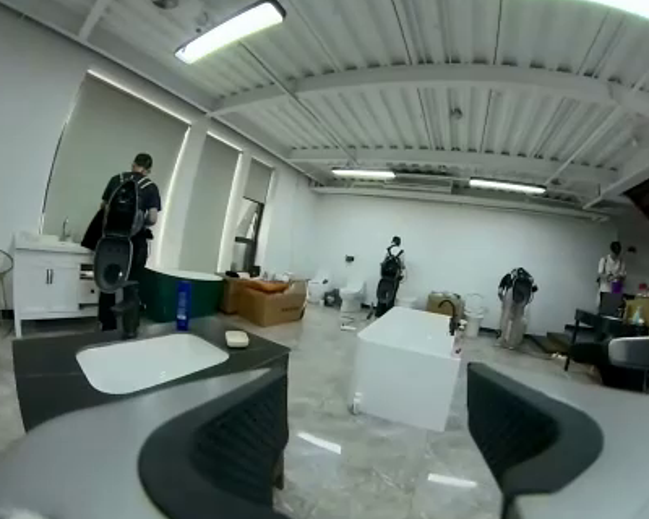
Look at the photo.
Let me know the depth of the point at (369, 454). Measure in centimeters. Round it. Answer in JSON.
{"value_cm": 123}
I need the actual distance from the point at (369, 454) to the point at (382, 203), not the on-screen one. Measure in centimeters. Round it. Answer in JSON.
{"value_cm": 461}
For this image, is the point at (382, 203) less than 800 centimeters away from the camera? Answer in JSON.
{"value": true}
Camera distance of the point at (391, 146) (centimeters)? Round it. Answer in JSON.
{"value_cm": 352}
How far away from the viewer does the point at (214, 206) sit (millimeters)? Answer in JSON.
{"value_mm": 3885}
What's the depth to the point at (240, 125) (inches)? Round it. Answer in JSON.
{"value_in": 139}
